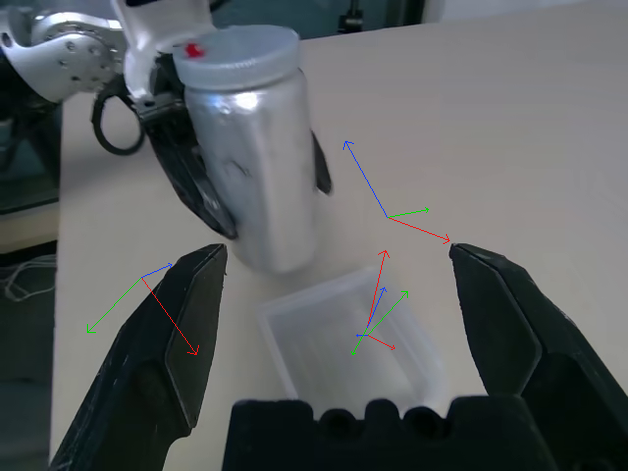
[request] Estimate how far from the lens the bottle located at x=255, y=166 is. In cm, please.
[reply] 17.8
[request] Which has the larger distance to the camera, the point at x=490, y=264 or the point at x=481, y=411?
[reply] point at x=490, y=264
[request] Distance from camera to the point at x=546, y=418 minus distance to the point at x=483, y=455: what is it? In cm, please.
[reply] 2.5
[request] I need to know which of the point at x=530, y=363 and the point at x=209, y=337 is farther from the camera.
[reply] point at x=209, y=337
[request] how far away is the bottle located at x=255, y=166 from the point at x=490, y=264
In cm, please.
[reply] 11.2
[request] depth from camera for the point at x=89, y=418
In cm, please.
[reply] 6.6
